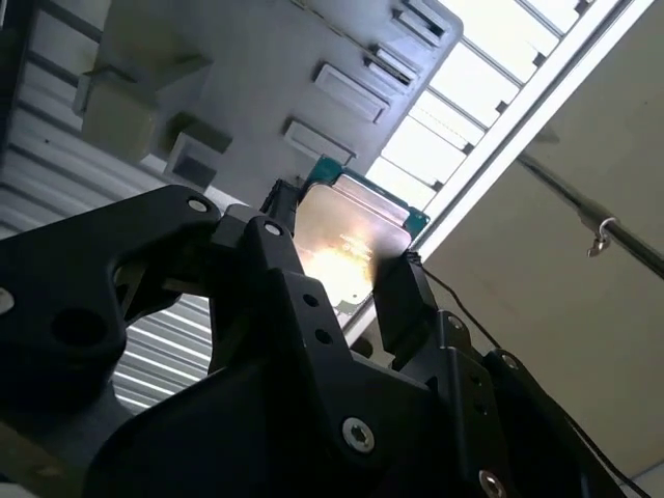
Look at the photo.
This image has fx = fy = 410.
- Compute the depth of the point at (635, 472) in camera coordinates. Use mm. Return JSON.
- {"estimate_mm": 2130}
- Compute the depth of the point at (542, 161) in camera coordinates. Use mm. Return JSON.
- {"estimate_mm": 1202}
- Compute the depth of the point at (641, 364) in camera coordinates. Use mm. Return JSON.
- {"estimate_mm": 1657}
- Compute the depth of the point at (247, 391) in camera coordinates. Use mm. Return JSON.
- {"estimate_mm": 70}
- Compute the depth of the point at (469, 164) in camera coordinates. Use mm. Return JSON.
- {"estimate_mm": 349}
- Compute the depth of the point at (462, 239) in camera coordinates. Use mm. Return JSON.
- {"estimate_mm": 1341}
